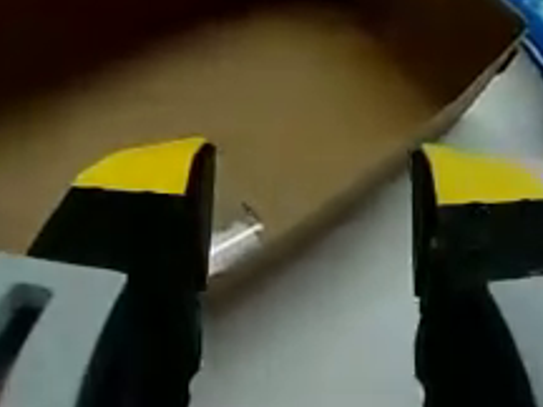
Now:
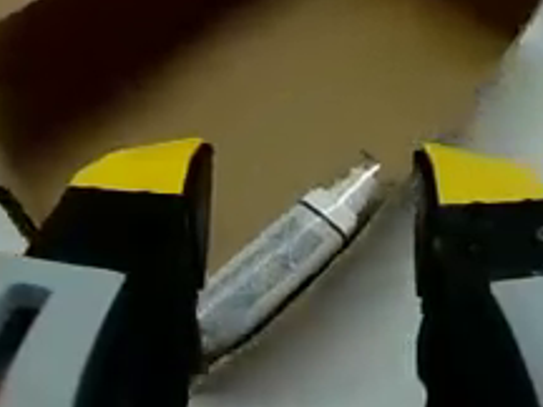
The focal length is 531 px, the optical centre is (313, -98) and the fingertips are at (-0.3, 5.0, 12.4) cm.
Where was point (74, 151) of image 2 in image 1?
out of view
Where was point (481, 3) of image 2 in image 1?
[426, 72]
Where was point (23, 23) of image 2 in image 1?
out of view
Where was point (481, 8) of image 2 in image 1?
[425, 77]
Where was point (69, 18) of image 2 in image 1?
out of view
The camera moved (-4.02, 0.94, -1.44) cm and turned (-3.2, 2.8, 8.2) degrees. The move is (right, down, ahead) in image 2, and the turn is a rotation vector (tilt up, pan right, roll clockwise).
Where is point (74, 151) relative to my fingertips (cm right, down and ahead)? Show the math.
In image 1: out of view, so can't triangulate
Estimated depth ≈ 22.8 cm
Right of the camera ≈ -12.2 cm
Down from the camera ≈ 12.7 cm
From the fingertips = (right, down, depth) − fingertips = (-12.2, 12.7, 22.8) − (-0.3, 5.0, 12.4) = (-11.9, 7.7, 10.4) cm
Between the fingers? no
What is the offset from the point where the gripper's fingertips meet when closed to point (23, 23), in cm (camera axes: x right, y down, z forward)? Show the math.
In image 1: out of view, so can't triangulate
Estimated depth ≈ 19.6 cm
Right of the camera ≈ -12.2 cm
Down from the camera ≈ 5.1 cm
From the fingertips = (right, down, depth) − fingertips = (-12.2, 5.1, 19.6) − (-0.3, 5.0, 12.4) = (-11.9, 0.1, 7.2) cm
Between the fingers? no
